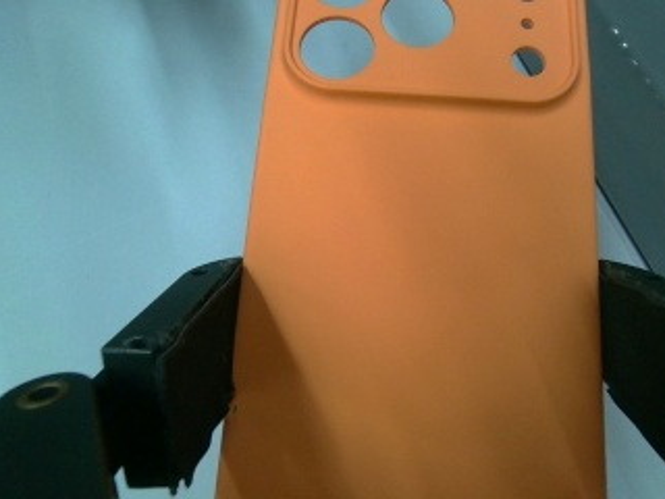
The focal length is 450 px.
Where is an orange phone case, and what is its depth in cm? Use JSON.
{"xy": [418, 364], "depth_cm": 8.0}
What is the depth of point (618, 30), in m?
0.182
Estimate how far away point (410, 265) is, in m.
0.082
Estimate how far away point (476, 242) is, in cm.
8.2
